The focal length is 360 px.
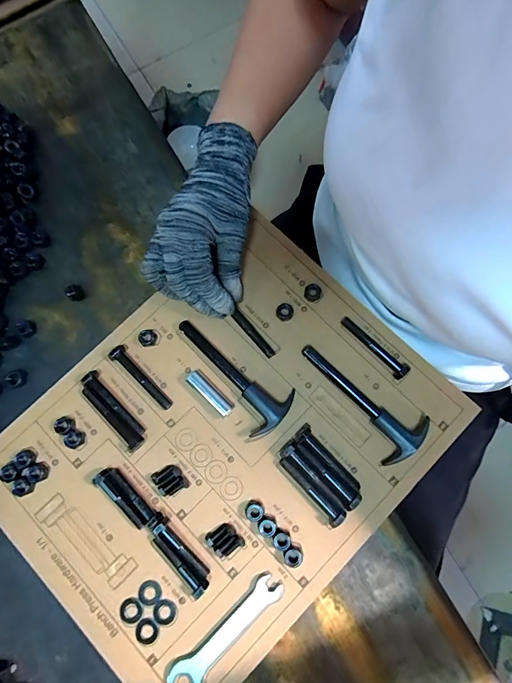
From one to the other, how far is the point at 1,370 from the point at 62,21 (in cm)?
40.5

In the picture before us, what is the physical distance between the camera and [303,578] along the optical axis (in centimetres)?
31.4

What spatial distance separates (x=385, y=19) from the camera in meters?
0.19

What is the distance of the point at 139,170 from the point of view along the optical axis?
39.0 cm

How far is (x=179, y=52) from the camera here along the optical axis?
131.3 centimetres

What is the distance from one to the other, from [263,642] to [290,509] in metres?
0.11

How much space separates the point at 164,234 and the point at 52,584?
31.8 centimetres

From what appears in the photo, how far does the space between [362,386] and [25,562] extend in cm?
34.6

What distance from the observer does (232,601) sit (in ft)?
1.02

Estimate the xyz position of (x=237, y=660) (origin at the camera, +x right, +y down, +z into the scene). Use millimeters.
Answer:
(-15, 266, 303)

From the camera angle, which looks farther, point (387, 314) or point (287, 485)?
point (387, 314)

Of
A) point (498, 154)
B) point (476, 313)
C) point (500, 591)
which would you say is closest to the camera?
point (498, 154)

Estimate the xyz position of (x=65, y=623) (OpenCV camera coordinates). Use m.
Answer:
(-0.166, 0.245, 0.317)

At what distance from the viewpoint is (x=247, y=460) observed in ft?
1.10

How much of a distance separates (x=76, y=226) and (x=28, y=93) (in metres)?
0.18

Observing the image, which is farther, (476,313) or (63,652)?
(63,652)

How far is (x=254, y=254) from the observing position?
1.204 ft

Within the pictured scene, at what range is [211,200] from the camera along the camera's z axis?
30.3 cm

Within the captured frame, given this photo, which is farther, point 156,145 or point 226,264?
point 156,145

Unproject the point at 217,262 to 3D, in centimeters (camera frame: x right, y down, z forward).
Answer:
(-3.5, -7.2, 33.2)

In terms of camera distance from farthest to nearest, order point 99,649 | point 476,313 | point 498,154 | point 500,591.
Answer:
point 500,591 > point 99,649 > point 476,313 > point 498,154

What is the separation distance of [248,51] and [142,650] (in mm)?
537

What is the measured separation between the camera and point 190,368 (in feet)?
1.15
